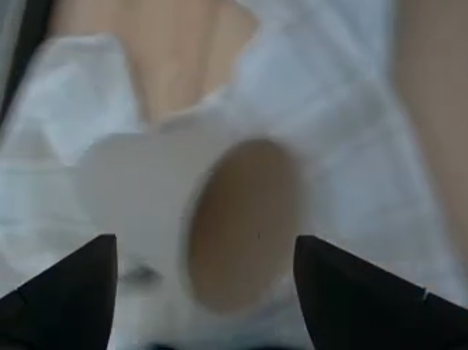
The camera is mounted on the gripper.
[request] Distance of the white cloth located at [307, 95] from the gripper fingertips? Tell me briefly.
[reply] Something like 13.8 centimeters.
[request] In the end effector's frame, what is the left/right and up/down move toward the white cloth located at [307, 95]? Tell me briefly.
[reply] It's 5.5 centimeters right and 2.0 centimeters up.
